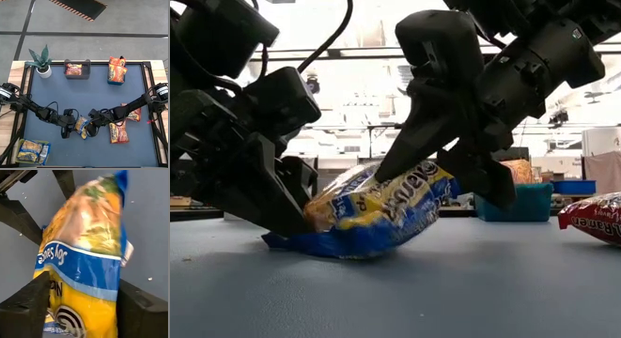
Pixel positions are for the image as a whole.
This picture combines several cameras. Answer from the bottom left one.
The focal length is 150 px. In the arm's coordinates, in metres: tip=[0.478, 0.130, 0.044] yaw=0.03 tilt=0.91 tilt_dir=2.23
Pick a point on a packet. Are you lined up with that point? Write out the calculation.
Packet: at (89, 249)
Where the gripper would land, going straight down: (79, 278)
Gap right in the image ≈ 0.023 m
Gap up in the image ≈ 0.009 m
Image right, in the arm's axes = (cos(yaw), sin(yaw)) = (cos(0.03), sin(0.03)) = (1.000, 0.030)
Image up, in the arm's axes = (-sin(yaw), cos(yaw)) = (-0.030, 1.000)
Move = gap right × image right + gap up × image up = 0.023 × (1.000, 0.030) + 0.009 × (-0.030, 1.000) = (0.023, 0.010) m
Target = tip + move = (0.478, 0.130) + (0.023, 0.010) = (0.501, 0.140) m
Length of the move = √(0.023² + 0.010²) = 0.025 m
Lined up (within 0.02 m)? 0.025 ≥ 0.02, so no
